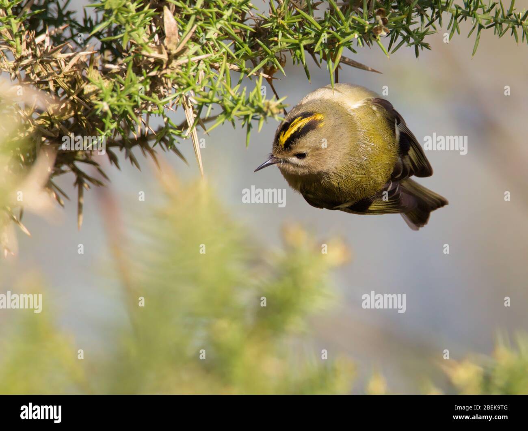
What's the depth to the goldcrest bird @ <353, 155>? In cm, please. No need to be exact.
Answer: 31
Jaw opening for the goldcrest bird @ <353, 155>? In cm, please. No need to be exact.
Answer: 5
